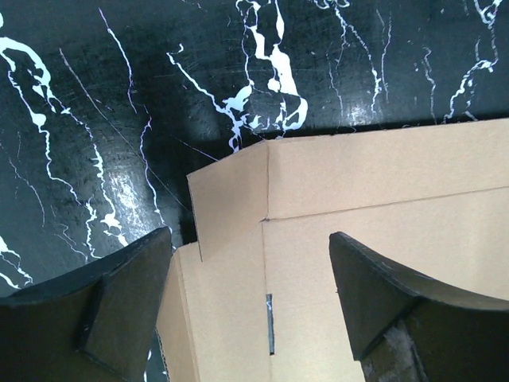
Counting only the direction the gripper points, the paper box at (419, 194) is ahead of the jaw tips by 7.0 cm.
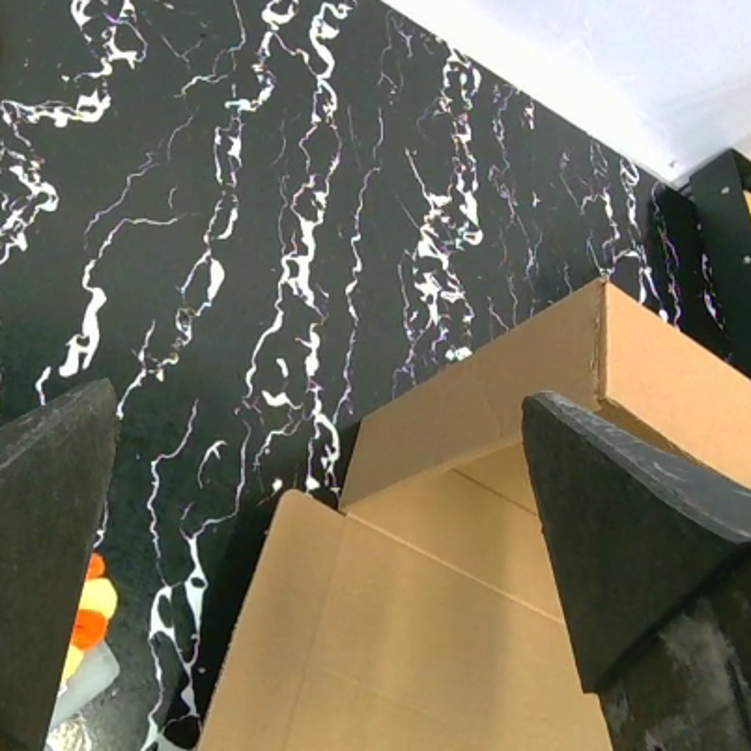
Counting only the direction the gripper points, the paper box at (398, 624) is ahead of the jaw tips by 4.0 cm.
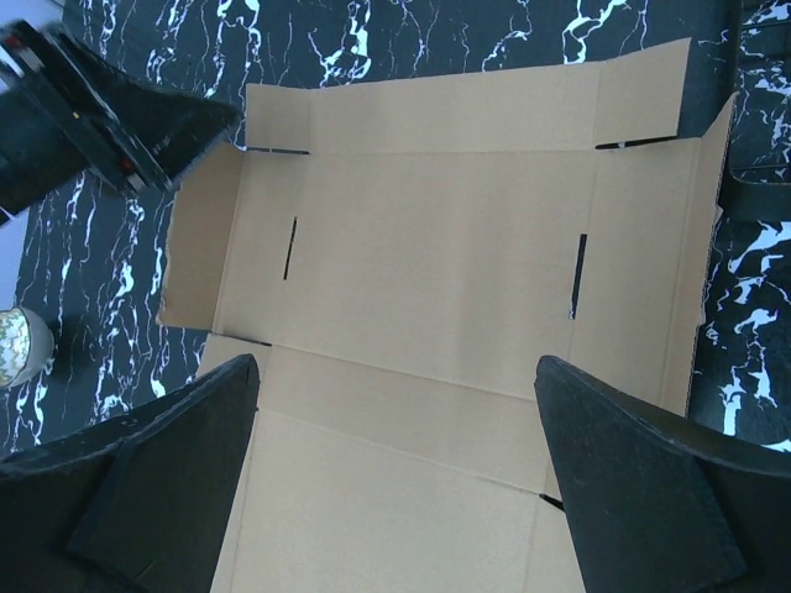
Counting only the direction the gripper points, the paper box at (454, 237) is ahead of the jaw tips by 20.0 cm.
